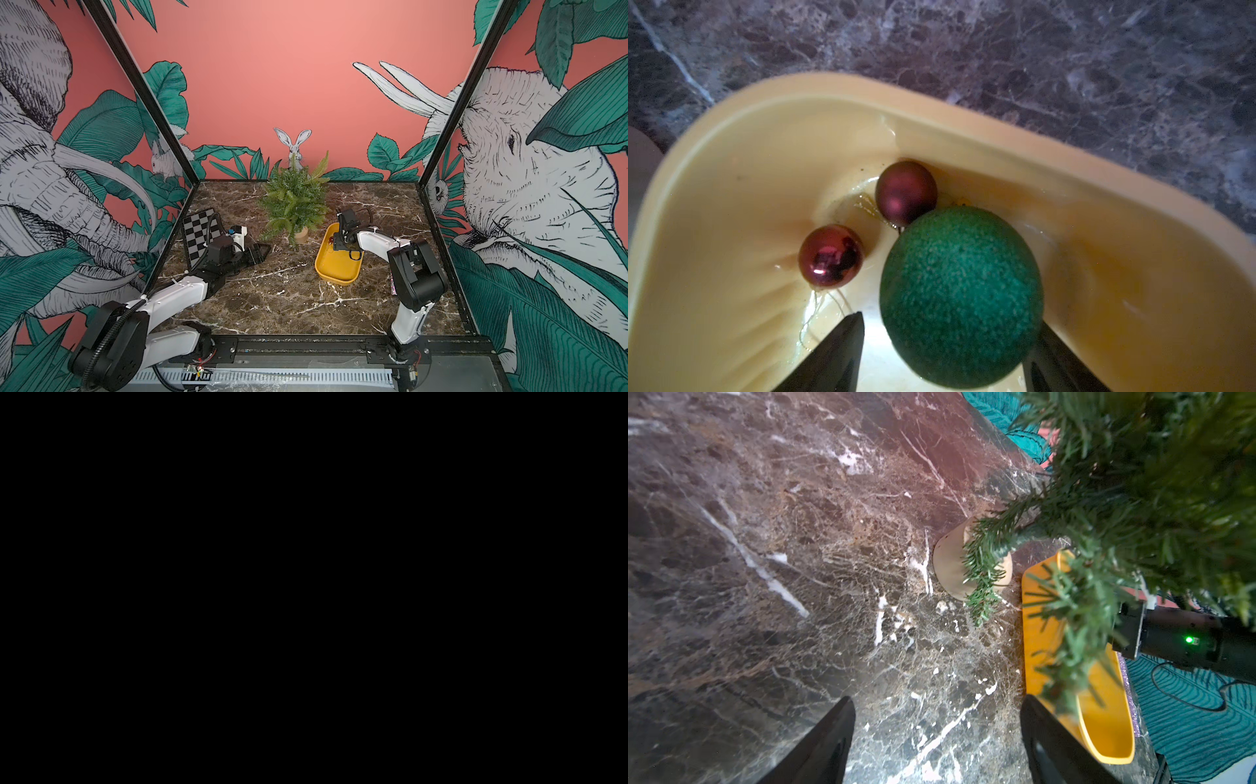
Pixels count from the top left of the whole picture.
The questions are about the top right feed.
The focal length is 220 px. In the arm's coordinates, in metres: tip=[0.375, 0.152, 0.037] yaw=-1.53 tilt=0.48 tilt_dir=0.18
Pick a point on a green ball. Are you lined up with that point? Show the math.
Green ball: at (962, 292)
Spot straight below the gripper: (939, 327)
Gap right in the picture ~ 0.009 m
Gap up in the picture ~ 0.024 m
Picture right, in the arm's axes = (cos(yaw), sin(yaw)) = (cos(-1.53), sin(-1.53)) = (0.041, -0.999)
Picture up, in the arm's axes = (-sin(yaw), cos(yaw)) = (0.999, 0.041)
Move = gap right * picture right + gap up * picture up = 0.009 * (0.041, -0.999) + 0.024 * (0.999, 0.041) = (0.024, -0.008) m
New position = tip + move = (0.375, 0.152) + (0.024, -0.008) = (0.399, 0.144) m
Length of the move = sqrt(0.024**2 + (-0.008)**2) = 0.025 m
Lined up (within 0.02 m)? 0.025 >= 0.02, so no
